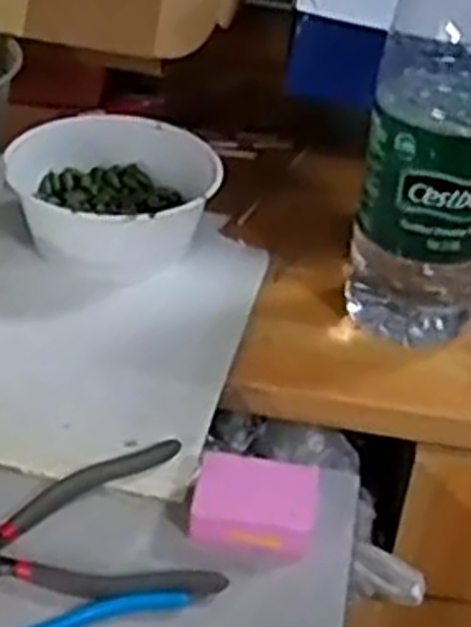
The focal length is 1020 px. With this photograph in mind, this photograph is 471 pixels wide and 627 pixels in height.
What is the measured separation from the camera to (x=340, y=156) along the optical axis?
101.2 cm

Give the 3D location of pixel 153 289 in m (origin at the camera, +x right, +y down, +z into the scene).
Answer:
(-0.063, -0.018, 0.793)

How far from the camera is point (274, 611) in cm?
57.5

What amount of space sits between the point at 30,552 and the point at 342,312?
32.5 cm

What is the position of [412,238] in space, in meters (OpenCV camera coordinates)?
(0.126, -0.053, 0.723)

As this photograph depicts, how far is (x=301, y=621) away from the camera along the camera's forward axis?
1.871ft

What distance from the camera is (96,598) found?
0.572 meters

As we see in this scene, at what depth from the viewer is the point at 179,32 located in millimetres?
913

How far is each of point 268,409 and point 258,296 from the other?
122 mm

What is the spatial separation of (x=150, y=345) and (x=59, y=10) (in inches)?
14.15

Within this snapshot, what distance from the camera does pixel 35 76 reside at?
1.008 m

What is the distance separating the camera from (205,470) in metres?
0.629

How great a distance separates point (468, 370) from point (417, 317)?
57 mm

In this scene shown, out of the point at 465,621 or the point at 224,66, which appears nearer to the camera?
the point at 465,621

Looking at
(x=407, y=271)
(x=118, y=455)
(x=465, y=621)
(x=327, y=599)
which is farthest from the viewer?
(x=465, y=621)

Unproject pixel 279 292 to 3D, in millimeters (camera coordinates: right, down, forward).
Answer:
(36, -16, 825)

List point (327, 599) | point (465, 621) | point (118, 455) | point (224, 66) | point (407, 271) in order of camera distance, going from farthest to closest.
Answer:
point (224, 66) > point (465, 621) > point (407, 271) > point (118, 455) > point (327, 599)

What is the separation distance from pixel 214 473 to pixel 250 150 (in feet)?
1.584

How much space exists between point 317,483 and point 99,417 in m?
0.156

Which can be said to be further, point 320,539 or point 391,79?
point 391,79

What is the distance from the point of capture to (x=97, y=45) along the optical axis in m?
0.925

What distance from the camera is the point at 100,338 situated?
2.415 feet

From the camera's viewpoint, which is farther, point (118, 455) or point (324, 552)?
point (118, 455)
